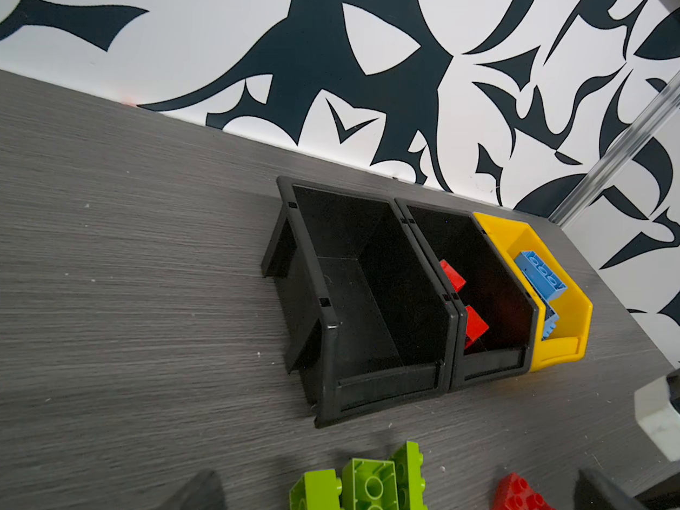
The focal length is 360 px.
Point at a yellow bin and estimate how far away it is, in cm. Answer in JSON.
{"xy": [513, 236], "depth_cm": 50.0}
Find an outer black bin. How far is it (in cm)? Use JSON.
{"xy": [368, 312], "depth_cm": 36.3}
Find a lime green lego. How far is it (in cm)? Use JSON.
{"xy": [408, 458], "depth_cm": 24.9}
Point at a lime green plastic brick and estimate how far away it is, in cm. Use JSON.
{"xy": [368, 477], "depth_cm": 23.6}
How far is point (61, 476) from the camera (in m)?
0.184
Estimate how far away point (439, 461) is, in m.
0.297
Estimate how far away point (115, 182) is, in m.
0.317
